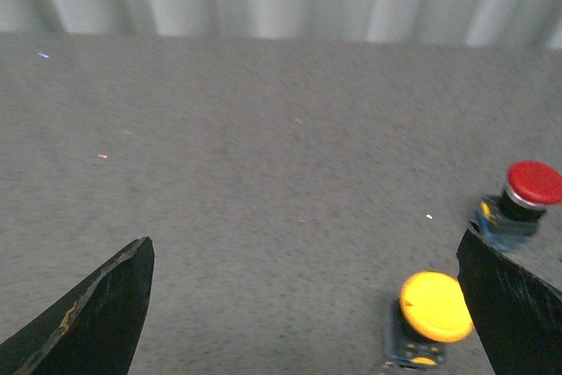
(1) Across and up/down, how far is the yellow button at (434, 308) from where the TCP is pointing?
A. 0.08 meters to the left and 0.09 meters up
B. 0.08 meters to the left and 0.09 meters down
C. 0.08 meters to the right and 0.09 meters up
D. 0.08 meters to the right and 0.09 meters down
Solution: D. 0.08 meters to the right and 0.09 meters down
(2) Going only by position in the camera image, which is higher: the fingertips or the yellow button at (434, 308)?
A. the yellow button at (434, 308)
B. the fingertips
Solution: B. the fingertips
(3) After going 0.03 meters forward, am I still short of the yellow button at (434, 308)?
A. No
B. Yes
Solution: B. Yes
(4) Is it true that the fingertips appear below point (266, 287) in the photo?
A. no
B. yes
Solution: A. no
